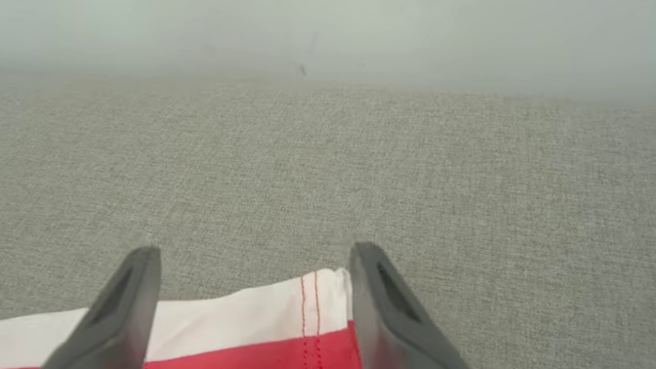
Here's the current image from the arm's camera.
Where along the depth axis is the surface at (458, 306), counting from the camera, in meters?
The distance between the lens and the surface at (458, 306) is 0.183 metres.
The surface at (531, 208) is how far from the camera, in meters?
Measured from the camera, the surface at (531, 208) is 0.214 metres away.
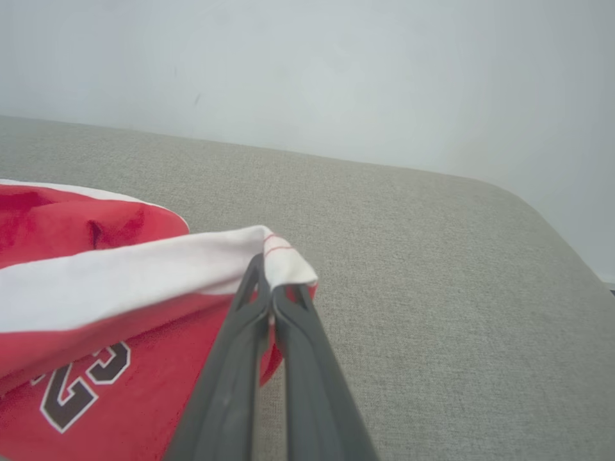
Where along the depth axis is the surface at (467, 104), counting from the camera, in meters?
The distance between the lens and the surface at (467, 104) is 0.520 metres.
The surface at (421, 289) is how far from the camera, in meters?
Measured from the camera, the surface at (421, 289) is 0.239 metres away.
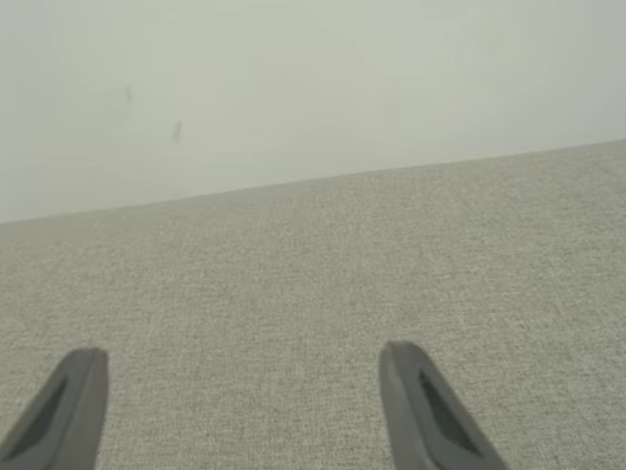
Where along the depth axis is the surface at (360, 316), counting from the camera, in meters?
The distance between the lens and the surface at (360, 316) is 0.273 metres.
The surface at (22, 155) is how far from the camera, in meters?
Measured from the camera, the surface at (22, 155) is 0.602 metres away.
